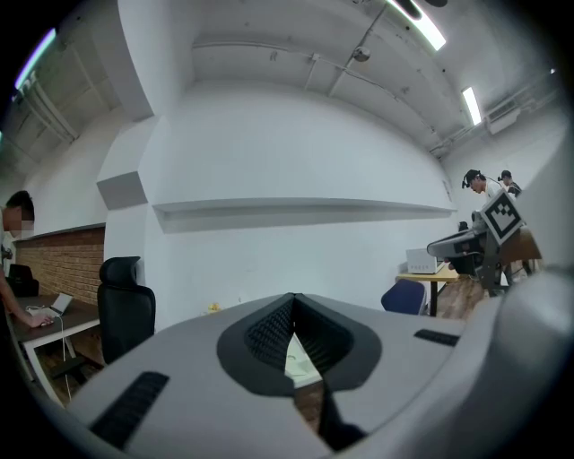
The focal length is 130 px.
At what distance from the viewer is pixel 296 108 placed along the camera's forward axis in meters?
1.072

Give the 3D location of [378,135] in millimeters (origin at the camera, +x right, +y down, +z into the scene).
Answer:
(1143, -1195, 1348)

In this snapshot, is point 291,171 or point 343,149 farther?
point 343,149

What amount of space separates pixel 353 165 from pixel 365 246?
729 mm

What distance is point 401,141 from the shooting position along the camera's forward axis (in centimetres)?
156.3

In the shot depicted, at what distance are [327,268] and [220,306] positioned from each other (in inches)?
31.38

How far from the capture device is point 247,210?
921 mm

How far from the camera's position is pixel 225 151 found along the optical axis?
79.8 cm

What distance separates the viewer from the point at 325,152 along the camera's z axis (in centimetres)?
100.8

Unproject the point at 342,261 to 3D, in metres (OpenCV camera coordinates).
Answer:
(0.427, 0.262, 1.028)

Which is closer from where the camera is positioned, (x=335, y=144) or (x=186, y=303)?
(x=186, y=303)

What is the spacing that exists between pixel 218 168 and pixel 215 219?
331 millimetres

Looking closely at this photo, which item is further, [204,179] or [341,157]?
[341,157]

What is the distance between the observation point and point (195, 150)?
744mm

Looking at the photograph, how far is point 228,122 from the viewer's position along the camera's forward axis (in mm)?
854

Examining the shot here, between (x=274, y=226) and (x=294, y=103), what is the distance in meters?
1.276

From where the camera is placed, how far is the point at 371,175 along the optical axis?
3.624ft
